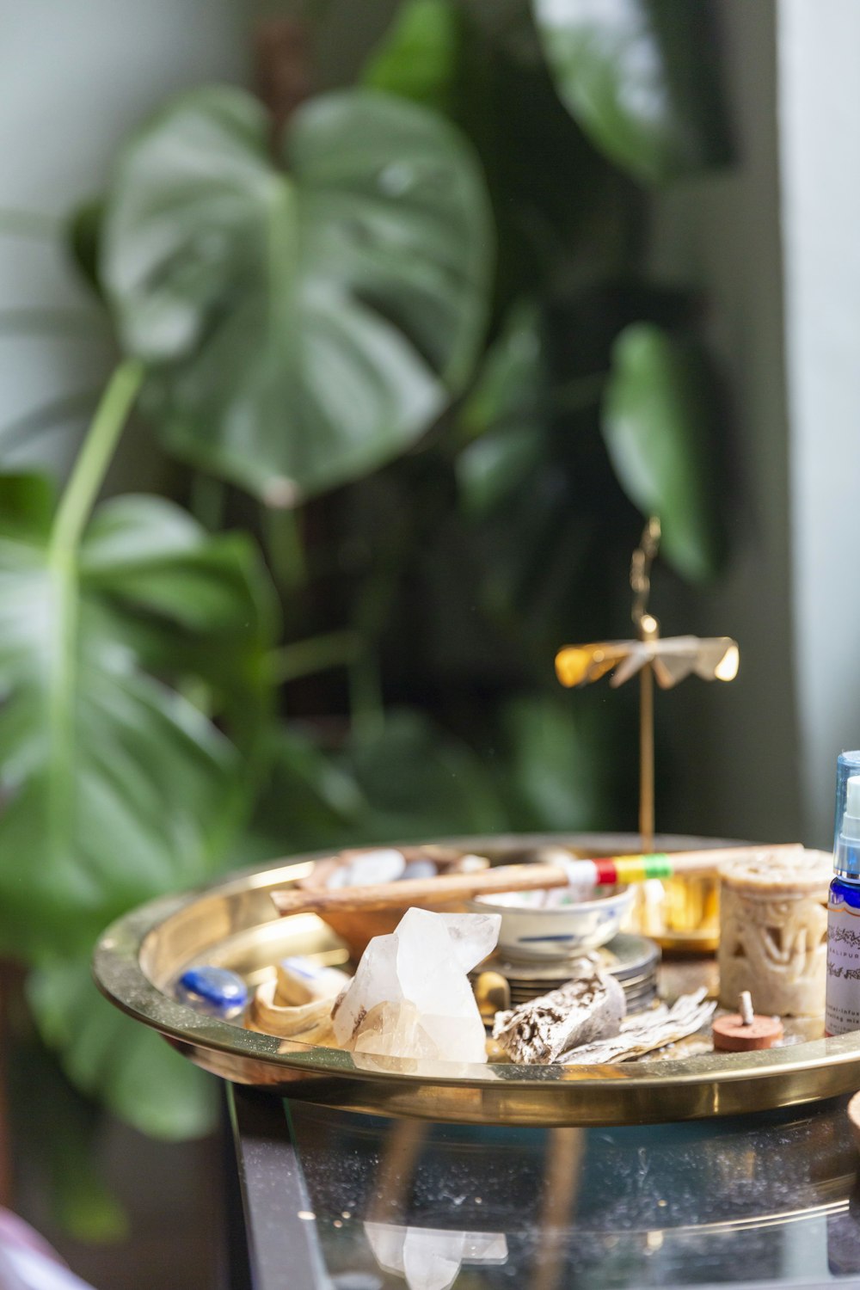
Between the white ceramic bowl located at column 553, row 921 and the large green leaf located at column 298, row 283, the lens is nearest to the white ceramic bowl.
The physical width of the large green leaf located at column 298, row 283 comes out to 10.9 inches.
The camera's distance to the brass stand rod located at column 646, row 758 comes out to 35.7 inches.
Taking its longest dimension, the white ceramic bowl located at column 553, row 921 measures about 2.6 inches.
